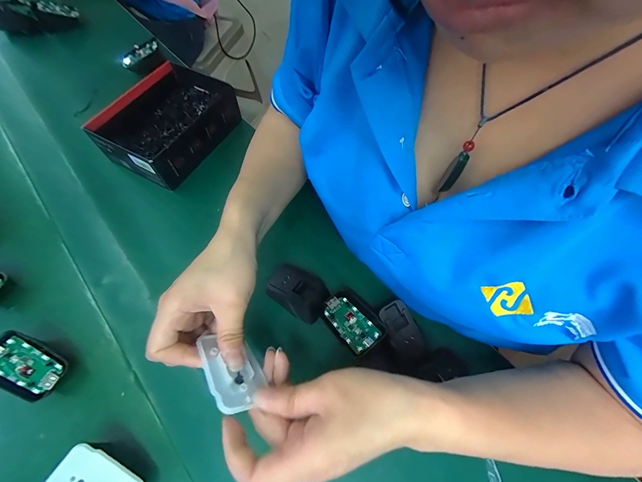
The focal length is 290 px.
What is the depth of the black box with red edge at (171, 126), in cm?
42.8
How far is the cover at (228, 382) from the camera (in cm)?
22.3
